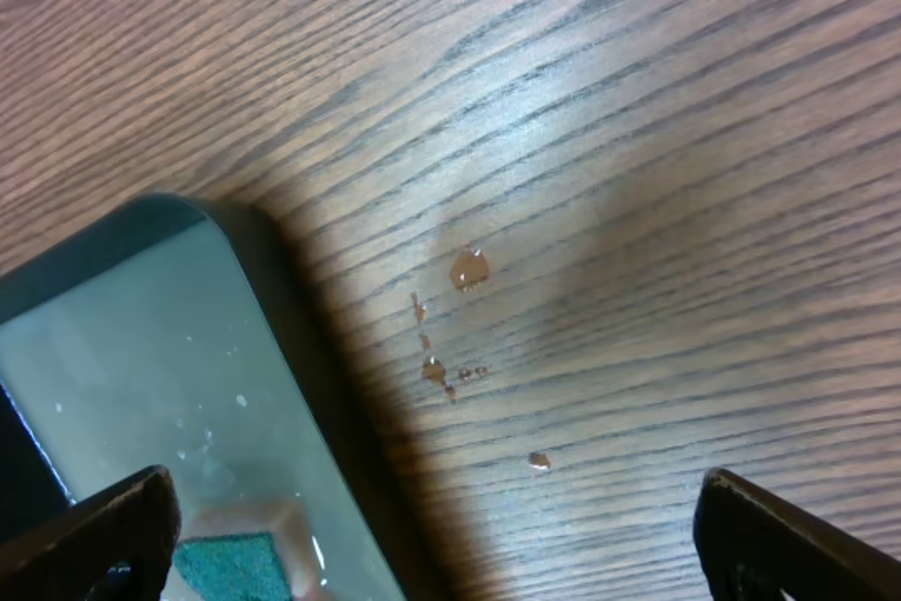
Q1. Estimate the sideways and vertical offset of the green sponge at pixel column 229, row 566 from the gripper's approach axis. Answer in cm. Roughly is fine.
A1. 8 centimetres to the left and 12 centimetres down

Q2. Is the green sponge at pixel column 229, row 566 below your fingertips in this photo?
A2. yes

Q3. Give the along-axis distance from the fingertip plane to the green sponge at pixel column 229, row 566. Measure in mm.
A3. 82 millimetres

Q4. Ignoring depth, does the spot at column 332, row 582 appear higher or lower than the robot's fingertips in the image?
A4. lower

